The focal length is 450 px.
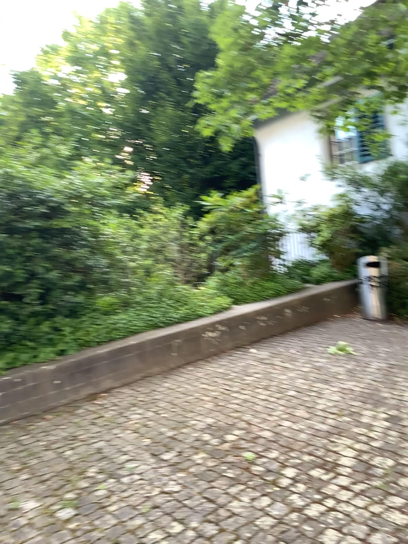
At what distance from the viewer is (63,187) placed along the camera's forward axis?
4.18m

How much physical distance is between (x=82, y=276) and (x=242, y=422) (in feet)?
8.02

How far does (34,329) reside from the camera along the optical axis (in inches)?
171

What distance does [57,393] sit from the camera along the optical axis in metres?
4.00

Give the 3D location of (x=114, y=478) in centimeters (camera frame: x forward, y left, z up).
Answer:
(254, 50, -119)

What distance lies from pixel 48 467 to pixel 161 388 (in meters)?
1.43

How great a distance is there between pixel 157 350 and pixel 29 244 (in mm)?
1766

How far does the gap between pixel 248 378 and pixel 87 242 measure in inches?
84.4

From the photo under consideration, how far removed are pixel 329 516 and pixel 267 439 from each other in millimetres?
826

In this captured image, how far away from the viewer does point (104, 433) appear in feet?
10.4

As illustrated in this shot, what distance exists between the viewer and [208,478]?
8.06 ft

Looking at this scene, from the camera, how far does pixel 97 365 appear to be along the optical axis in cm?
449

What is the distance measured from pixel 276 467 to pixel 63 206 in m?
2.99

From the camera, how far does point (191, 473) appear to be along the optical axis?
8.27 ft

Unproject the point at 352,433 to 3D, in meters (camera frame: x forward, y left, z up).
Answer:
(2.82, -0.94, -1.05)

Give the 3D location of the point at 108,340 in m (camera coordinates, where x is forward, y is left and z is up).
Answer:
(4.80, 1.01, -0.79)

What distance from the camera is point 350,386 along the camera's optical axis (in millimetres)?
3645

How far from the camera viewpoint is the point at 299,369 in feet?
13.9
